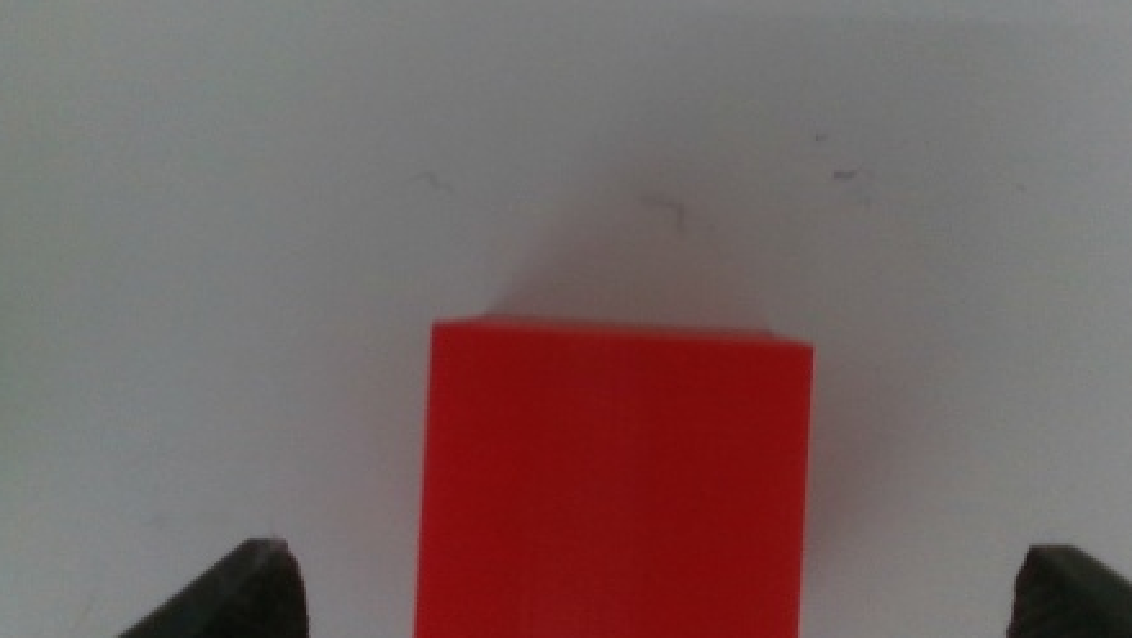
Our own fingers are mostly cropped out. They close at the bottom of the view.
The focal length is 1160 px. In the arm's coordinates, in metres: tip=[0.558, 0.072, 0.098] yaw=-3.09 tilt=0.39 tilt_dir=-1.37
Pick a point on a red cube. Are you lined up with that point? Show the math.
Red cube: pixel (613, 461)
Where the gripper would land: (661, 563)
Gap right in the image ≈ -0.006 m
Gap up in the image ≈ 0.014 m
Image right, in the arm's axes = (cos(yaw), sin(yaw)) = (cos(-3.09), sin(-3.09)) = (-0.999, -0.052)
Image up, in the arm's axes = (-sin(yaw), cos(yaw)) = (0.052, -0.999)
Move = gap right × image right + gap up × image up = -0.006 × (-0.999, -0.052) + 0.014 × (0.052, -0.999) = (0.007, -0.014) m
New position = tip + move = (0.558, 0.072) + (0.007, -0.014) = (0.565, 0.058) m
Distance to move = √(0.007² + (-0.014)²) = 0.016 m
Lined up (within 0.02 m)? 0.016 < 0.02, so yes
